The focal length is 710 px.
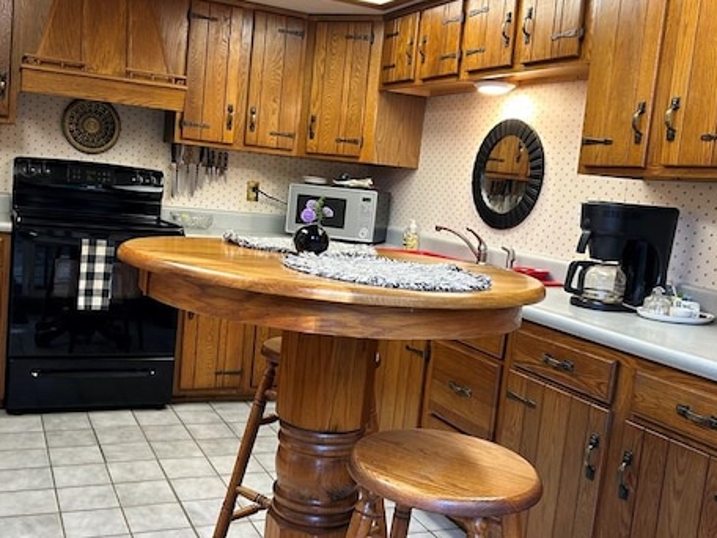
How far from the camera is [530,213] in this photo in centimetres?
335

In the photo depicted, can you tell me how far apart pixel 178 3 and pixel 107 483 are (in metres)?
2.52

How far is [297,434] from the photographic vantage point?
1.56 meters

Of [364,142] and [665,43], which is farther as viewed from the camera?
[364,142]

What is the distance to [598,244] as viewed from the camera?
8.24 ft

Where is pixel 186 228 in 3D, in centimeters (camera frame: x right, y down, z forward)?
(-99, -23, 400)

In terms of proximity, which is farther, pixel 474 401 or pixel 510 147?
pixel 510 147

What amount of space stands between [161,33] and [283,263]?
2762 millimetres

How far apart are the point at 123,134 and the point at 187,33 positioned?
2.29ft

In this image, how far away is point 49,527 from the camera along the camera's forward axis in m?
2.40

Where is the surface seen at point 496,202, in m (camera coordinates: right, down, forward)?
(0.68, -0.33, 3.55)

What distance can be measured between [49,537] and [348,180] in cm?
253

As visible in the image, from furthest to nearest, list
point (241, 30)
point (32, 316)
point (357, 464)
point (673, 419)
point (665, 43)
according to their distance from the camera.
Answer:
point (241, 30) > point (32, 316) > point (665, 43) > point (673, 419) > point (357, 464)

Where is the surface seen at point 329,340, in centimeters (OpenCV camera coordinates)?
(-6, 15, 152)

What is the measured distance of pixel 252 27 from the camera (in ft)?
13.1

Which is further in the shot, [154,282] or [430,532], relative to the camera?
[430,532]

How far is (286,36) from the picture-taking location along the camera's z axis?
13.4ft

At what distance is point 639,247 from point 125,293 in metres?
2.39

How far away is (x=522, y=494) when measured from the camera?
1318mm

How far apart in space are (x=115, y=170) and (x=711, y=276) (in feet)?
9.54

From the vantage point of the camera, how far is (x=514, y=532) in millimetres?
1403

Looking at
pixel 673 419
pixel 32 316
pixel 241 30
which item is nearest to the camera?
pixel 673 419

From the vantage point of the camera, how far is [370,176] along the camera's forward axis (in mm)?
4724
